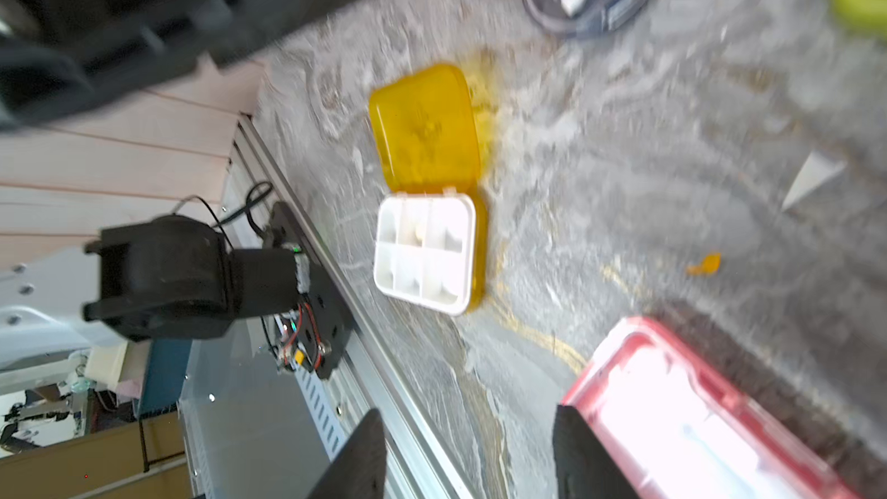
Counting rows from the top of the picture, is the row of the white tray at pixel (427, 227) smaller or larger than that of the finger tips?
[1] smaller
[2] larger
1

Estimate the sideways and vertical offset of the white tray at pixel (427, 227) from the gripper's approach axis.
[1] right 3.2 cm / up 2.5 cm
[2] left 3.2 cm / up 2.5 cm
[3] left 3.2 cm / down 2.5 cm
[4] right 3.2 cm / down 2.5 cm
3

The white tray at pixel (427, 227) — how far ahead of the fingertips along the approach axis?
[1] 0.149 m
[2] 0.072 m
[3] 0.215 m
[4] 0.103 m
1

